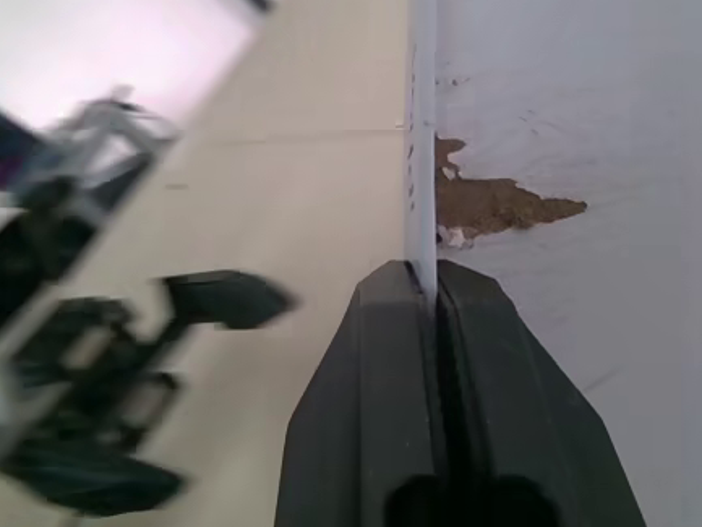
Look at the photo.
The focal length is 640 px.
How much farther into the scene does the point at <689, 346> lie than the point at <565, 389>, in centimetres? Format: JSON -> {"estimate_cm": 4.8}
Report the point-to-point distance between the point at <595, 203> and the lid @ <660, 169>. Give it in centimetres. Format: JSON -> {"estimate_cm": 1.6}
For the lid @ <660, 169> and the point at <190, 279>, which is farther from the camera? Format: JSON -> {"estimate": "point at <190, 279>"}
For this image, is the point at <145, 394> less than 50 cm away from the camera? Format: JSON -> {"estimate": true}
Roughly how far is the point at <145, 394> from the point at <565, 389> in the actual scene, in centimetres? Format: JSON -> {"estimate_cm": 22.8}
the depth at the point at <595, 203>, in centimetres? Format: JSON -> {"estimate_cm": 12.0}
